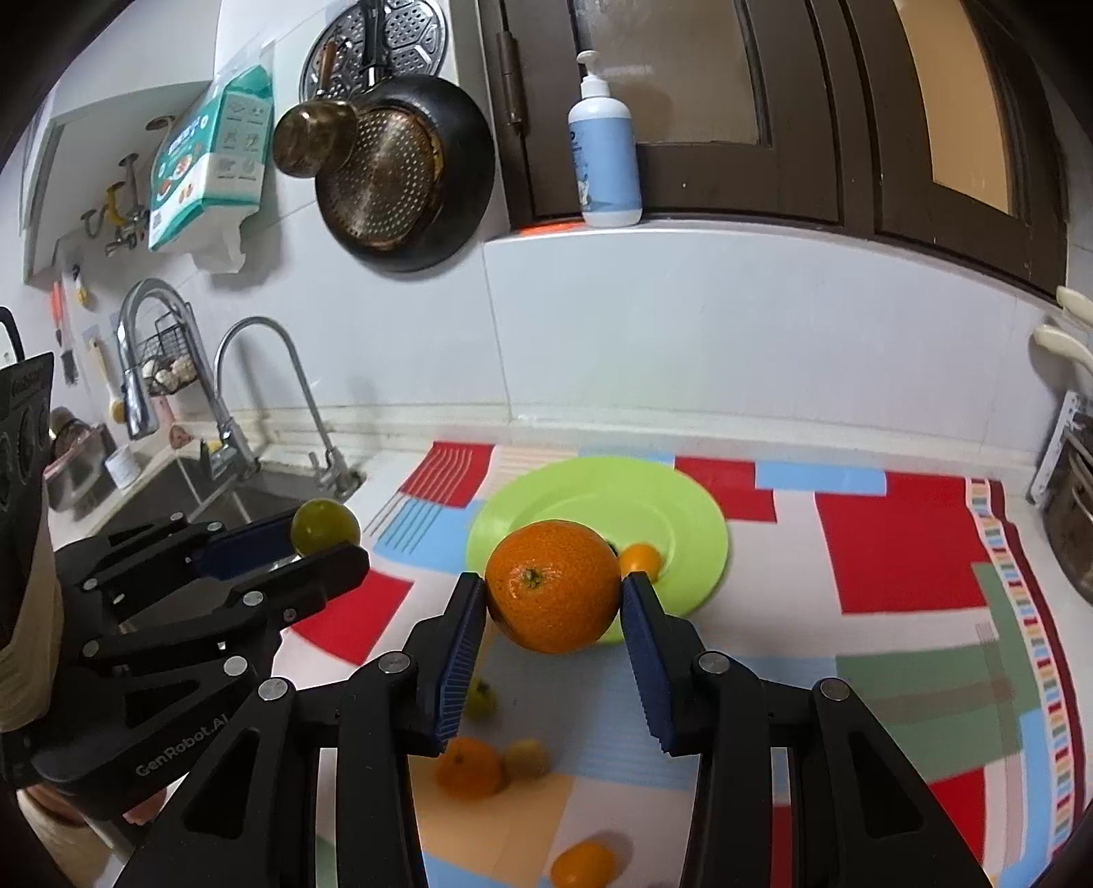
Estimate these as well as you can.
If I flick the green tomato-like fruit at <320, 522> sideways toward whichever left-or-right border of the image is farthest, does it go left or right?
=> right
To find the large orange at <552, 574> in the image after spotting the green tomato-like fruit at <320, 522>, should I look right or left?
=> right
Compared with the large orange at <552, 574>, does the small orange fruit at <639, 556> need the focus ring turned more toward infinity?
=> yes
